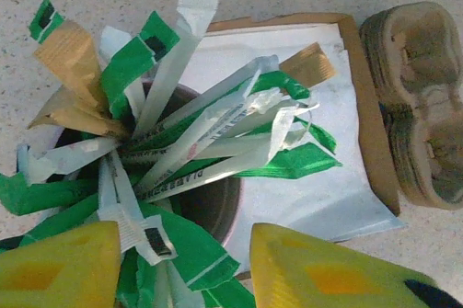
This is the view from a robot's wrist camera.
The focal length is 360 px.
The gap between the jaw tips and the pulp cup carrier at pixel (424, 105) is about 37.2 centimeters.
